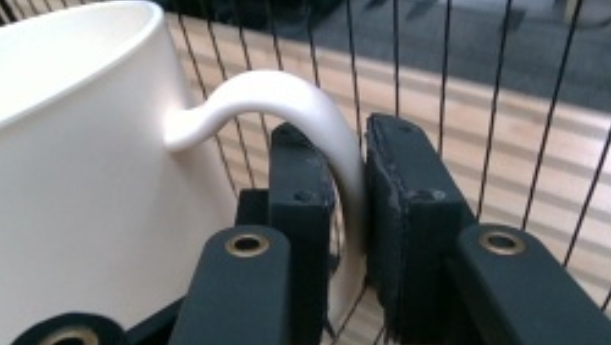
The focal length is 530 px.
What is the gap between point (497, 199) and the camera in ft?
0.772

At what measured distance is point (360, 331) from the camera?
20.2 cm

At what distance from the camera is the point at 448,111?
0.278 m

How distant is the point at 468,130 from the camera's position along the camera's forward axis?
0.875 feet

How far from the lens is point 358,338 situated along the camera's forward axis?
20.0 centimetres

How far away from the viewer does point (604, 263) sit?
209mm
